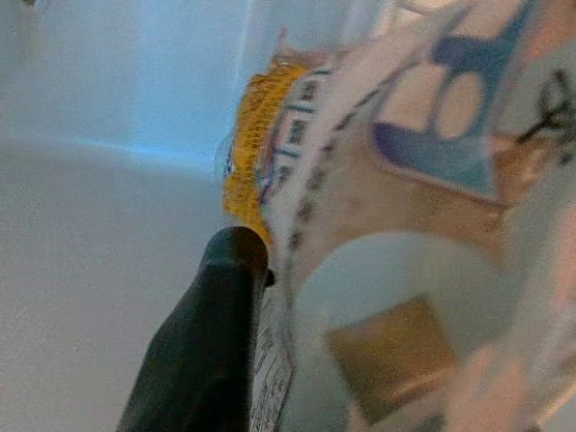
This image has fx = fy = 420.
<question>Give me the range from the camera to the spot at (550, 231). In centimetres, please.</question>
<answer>5.4 centimetres</answer>
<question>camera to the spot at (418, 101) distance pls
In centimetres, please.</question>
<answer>6.5 centimetres</answer>
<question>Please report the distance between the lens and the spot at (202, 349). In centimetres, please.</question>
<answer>6.3 centimetres</answer>
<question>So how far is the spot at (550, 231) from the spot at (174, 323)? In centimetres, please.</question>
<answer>5.4 centimetres</answer>
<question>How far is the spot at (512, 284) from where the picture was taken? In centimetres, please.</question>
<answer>5.5 centimetres</answer>
